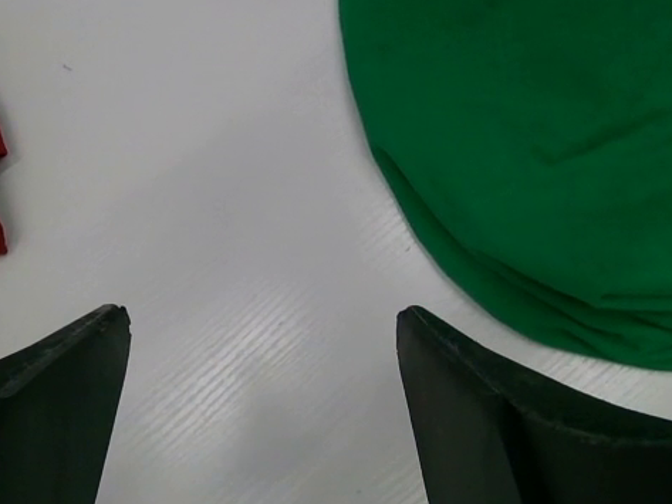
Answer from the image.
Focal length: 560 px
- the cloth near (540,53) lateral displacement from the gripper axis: 5.7 inches to the right
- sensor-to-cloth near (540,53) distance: 11.7 inches
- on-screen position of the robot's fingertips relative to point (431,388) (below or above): above
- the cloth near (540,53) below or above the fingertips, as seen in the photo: above
